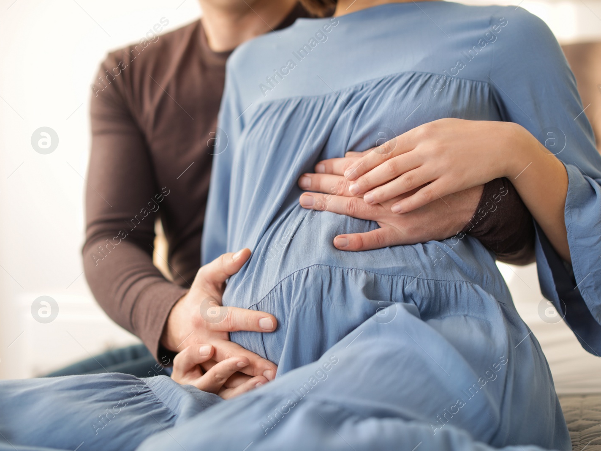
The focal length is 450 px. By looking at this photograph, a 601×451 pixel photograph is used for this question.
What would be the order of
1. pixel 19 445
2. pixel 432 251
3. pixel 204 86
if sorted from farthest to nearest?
pixel 204 86
pixel 432 251
pixel 19 445

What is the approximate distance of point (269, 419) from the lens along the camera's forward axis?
340mm

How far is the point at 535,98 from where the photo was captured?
644mm

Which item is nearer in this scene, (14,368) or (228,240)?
(228,240)

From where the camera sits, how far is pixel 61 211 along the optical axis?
6.83 feet

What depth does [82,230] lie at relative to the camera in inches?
82.6

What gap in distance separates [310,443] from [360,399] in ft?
0.25

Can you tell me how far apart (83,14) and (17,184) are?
2.70ft

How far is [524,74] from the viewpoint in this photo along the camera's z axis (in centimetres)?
63

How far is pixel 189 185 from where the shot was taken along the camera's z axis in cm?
109

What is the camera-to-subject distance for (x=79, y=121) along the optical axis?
2.03 meters

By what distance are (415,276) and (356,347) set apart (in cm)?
15

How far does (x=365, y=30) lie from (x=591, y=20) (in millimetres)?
1440

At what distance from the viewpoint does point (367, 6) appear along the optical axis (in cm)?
75

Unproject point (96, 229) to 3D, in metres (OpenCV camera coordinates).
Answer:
(-0.44, 0.01, 0.97)

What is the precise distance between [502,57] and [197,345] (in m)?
0.59

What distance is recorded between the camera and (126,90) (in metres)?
1.09

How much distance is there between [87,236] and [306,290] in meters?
0.66

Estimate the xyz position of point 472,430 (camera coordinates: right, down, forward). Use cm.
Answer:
(16, 19, 42)

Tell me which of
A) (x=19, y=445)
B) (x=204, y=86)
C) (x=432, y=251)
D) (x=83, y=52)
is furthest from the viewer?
(x=83, y=52)

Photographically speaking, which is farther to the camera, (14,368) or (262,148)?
(14,368)

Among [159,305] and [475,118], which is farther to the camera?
[159,305]

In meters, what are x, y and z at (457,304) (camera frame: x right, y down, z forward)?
(0.19, 0.09, 0.54)
